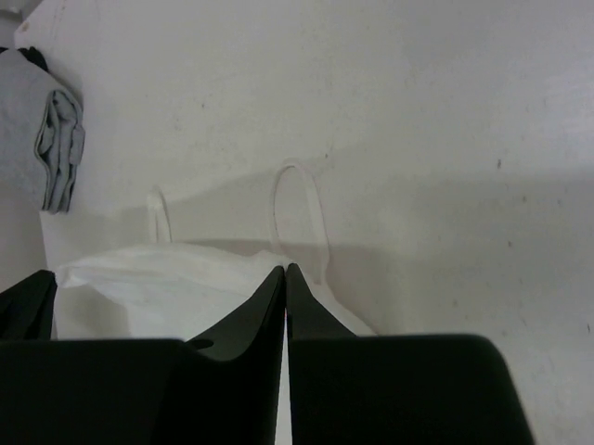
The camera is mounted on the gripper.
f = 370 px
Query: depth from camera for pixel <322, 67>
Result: approx. 23.2 centimetres
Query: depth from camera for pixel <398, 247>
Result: approx. 21.6 centimetres
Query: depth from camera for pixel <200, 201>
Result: approx. 32.8 centimetres
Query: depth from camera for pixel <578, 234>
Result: approx. 16.1 centimetres
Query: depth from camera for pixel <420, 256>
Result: approx. 20.8 centimetres
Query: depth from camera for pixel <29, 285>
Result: approx. 36.9 centimetres
